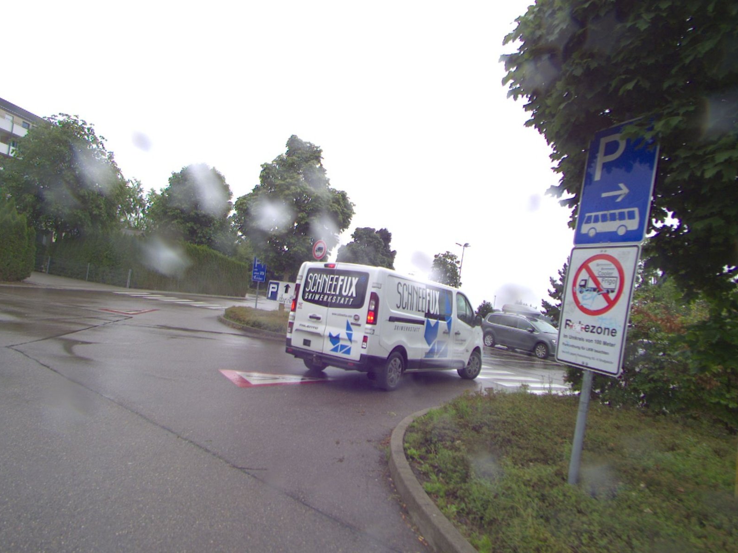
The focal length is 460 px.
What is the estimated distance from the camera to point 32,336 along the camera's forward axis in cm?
807

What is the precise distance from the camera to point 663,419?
21.3 ft

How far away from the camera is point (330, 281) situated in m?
7.39

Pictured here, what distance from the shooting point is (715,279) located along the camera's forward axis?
13.0ft

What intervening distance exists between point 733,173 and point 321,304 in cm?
559

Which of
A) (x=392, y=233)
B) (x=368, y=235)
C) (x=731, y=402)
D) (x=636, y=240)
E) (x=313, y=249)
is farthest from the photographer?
(x=392, y=233)

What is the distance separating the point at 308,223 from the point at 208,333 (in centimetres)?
487

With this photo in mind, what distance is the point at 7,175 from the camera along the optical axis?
22.9 metres

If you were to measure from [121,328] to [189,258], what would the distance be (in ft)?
67.2

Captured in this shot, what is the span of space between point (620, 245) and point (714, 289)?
4.47ft

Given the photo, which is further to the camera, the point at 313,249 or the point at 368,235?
the point at 368,235

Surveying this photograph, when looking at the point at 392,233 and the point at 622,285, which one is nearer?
the point at 622,285

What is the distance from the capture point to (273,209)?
1482cm

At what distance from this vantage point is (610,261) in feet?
11.2

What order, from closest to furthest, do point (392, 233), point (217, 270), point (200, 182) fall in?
point (217, 270) < point (200, 182) < point (392, 233)

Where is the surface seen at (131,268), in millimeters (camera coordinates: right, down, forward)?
(-12943, -387, 24200)

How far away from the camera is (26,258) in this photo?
1842 centimetres

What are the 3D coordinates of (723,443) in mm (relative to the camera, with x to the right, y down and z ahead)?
(3976, 1810, 5277)

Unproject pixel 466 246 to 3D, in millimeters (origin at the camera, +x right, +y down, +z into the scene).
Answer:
(10144, -2989, 48383)

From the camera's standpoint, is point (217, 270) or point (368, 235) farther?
point (368, 235)

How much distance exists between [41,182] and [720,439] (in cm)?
3086

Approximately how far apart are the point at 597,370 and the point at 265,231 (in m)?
14.4

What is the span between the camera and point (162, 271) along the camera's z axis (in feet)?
88.7
